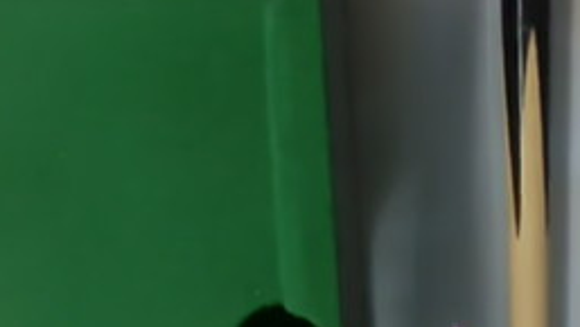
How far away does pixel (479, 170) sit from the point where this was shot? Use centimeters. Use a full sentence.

From the viewpoint of this photo, pixel (479, 170) is 41.8 cm away.

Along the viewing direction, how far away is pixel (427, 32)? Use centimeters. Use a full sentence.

The distance between the lens and pixel (427, 32) is 41.4 cm.

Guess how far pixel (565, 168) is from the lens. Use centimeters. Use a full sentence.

The distance between the lens and pixel (565, 168) is 42.1 cm.

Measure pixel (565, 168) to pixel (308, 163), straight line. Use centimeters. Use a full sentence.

The direct distance between pixel (565, 168) and pixel (308, 163) works out to 13.2 cm.

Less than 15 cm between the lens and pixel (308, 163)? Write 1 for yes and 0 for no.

0

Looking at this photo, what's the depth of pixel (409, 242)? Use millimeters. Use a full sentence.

In this image, the depth of pixel (409, 242) is roughly 416 mm.

